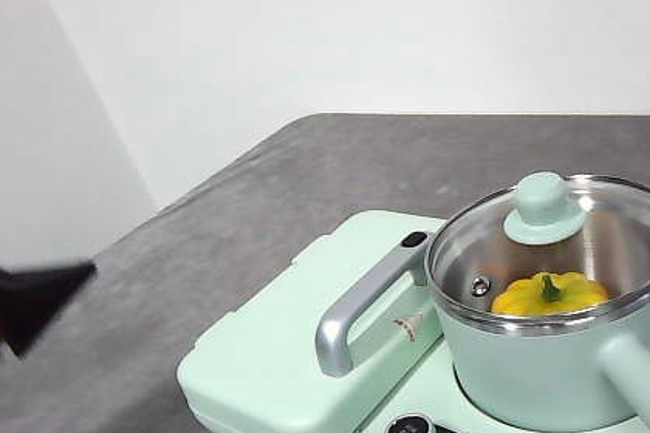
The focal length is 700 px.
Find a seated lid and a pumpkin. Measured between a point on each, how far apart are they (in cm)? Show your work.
Seated lid: at (553, 229), depth ≈ 40.6 cm
Pumpkin: at (548, 294), depth ≈ 44.1 cm
Offset across the image ≈ 3.8 cm
Depth offset = 44.1 − 40.6 = 3.5 cm
Straight-line distance = √(offset across the image² + depth offset²) = √(3.8² + 3.5²) = 5.2 cm
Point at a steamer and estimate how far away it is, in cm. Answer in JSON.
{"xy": [557, 353], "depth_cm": 38.9}
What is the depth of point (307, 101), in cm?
121.0
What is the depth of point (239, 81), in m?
1.293
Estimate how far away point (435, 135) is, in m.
0.983
